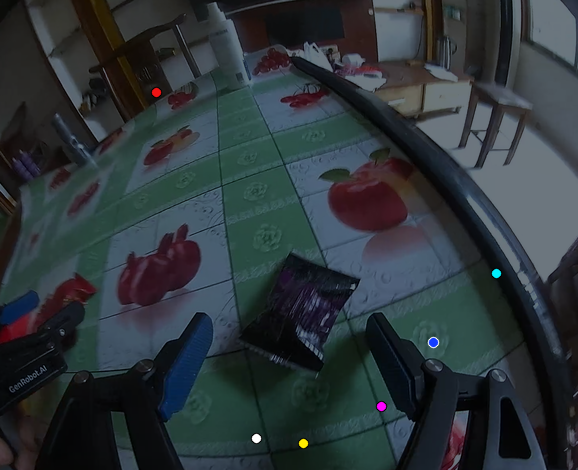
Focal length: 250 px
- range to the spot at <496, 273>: 0.110 m
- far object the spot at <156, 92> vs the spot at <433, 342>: the spot at <156, 92>
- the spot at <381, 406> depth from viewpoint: 0.091 m
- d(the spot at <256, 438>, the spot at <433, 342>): 0.105 m
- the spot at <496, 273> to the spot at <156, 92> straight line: 1.145 m
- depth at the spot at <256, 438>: 0.092 m
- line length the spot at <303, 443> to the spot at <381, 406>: 0.042 m
